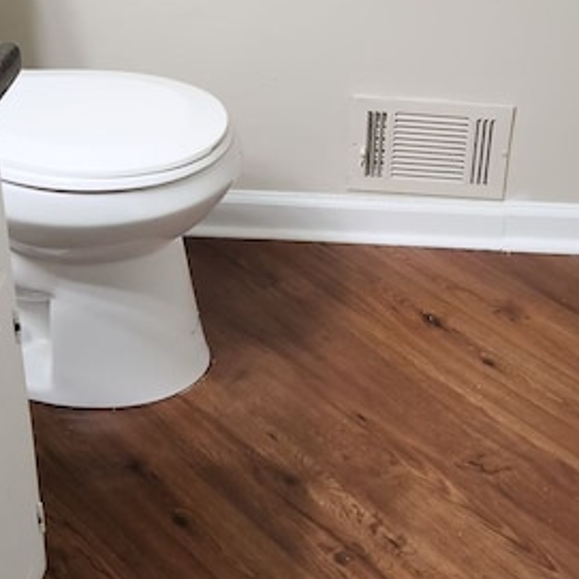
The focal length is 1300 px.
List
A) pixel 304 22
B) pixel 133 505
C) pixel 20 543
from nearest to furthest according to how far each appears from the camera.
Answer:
pixel 20 543 < pixel 133 505 < pixel 304 22

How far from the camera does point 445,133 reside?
2.45 metres

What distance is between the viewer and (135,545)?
73.3 inches

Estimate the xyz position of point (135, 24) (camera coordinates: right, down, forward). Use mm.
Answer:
(-283, -489, 2389)

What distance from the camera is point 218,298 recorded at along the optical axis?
240cm

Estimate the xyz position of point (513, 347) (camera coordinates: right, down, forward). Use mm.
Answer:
(393, 101, 2267)

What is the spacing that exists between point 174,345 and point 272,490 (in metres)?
0.31

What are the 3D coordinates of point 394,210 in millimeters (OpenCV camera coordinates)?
(204, -155, 2523)

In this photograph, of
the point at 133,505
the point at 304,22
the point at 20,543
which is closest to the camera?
the point at 20,543

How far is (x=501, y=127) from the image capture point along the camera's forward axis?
2.43 meters

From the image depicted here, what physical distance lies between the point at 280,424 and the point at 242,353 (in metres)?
0.20

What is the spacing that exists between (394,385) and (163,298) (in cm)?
41

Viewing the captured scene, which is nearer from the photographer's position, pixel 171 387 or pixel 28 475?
pixel 28 475

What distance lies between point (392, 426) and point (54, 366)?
547 mm

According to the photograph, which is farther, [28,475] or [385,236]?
[385,236]

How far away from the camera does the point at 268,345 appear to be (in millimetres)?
2268

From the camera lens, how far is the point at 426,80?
2394 millimetres

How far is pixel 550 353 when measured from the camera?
88.7 inches

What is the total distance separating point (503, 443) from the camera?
6.72 ft

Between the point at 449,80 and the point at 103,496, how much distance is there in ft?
3.28

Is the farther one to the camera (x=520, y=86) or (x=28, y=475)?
(x=520, y=86)

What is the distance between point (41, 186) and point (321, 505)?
24.2 inches

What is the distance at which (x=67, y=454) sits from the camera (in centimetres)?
203
